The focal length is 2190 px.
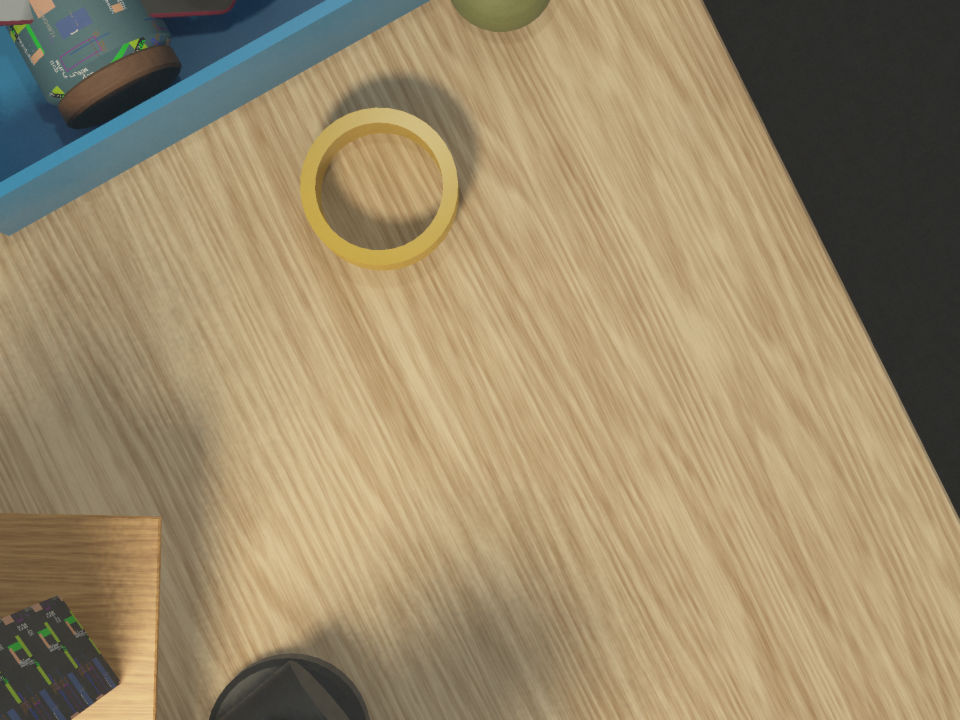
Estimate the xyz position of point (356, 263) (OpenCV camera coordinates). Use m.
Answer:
(-0.074, -0.058, 1.316)

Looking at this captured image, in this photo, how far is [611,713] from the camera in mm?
1339

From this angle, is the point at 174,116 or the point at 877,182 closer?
the point at 174,116

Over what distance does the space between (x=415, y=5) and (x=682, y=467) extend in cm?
32.7

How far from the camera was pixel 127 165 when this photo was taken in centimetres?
133.5

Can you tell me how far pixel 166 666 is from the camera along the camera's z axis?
134.0cm

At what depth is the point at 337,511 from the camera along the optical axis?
1342mm

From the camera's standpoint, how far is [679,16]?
1.35m

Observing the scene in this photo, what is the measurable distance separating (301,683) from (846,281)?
98.1 cm

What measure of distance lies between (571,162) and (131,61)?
0.902 feet

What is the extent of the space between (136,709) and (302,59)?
1.322ft

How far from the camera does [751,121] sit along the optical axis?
4.425ft

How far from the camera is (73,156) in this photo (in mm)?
1228

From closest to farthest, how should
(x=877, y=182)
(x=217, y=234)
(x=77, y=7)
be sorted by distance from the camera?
(x=77, y=7) < (x=217, y=234) < (x=877, y=182)

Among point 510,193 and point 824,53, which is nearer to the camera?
point 510,193

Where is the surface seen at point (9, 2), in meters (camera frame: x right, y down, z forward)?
(-0.272, -0.207, 1.266)

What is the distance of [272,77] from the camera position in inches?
51.82
